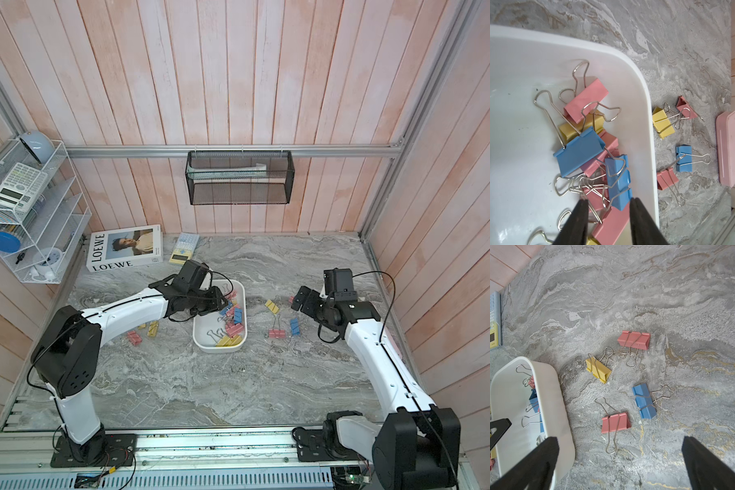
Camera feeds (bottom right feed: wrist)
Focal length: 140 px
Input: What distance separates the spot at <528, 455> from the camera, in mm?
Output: 78 mm
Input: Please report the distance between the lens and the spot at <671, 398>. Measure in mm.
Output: 214 mm
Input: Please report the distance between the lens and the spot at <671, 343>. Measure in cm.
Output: 21.6 cm
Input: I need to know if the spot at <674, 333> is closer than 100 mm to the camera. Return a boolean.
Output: false
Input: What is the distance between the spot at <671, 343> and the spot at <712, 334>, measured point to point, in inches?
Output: 2.3 in
